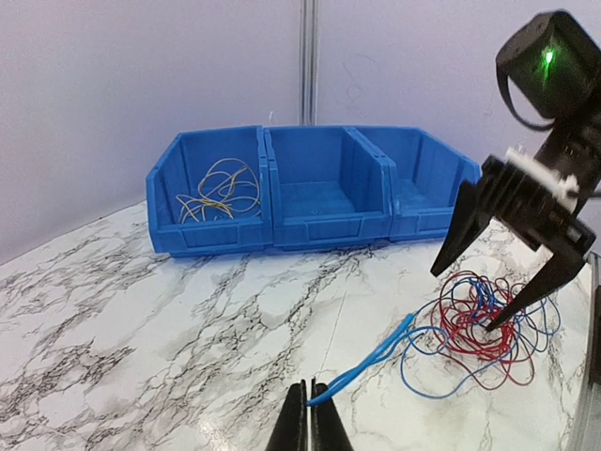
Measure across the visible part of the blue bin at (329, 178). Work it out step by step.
Physical size ≈ 14.8 cm
Edges: (272, 189), (389, 184)
Apparent size = √((389 − 272)² + (189 − 184)²) = 117 px
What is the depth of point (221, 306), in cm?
33.6
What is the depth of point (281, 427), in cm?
6.7
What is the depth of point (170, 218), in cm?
40.8
